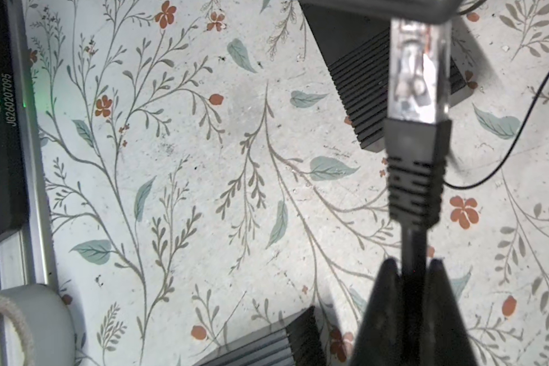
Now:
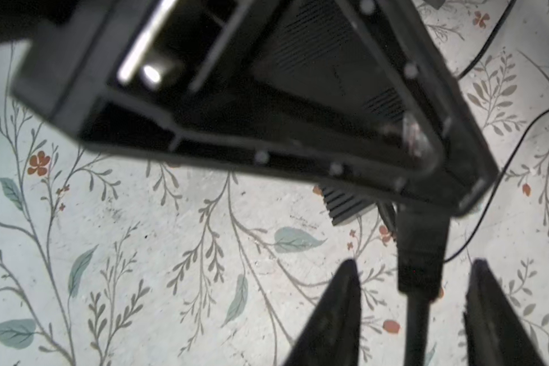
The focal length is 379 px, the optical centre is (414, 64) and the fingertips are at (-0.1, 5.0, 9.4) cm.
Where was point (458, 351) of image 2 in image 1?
[495, 276]
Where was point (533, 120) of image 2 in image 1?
out of view
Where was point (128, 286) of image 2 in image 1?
[183, 212]
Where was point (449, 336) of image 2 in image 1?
[485, 260]
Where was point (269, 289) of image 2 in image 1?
[307, 215]
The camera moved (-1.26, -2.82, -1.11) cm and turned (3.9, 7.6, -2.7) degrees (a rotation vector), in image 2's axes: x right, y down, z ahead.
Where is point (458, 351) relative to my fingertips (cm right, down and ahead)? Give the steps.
In image 1: (495, 276)
Lens distortion: small, but non-square pixels can throw off triangulation
Depth by eye: about 20.7 cm
Right of the camera: about 2.5 cm
Down from the camera: about 14.7 cm
From the fingertips = (right, down, depth) - fingertips = (2.5, 14.7, 20.7) - (-0.1, 5.0, 9.4) = (2.6, 9.7, 11.3) cm
Between the fingers? no
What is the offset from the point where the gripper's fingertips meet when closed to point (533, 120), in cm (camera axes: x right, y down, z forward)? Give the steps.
In image 1: out of view, so can't triangulate
Depth by eye: about 24.0 cm
Right of the camera: about 7.6 cm
Down from the camera: about 3.3 cm
From the fingertips = (right, down, depth) - fingertips = (7.6, 3.3, 24.0) - (-0.1, 5.0, 9.4) = (7.7, -1.7, 14.6) cm
Between the fingers? no
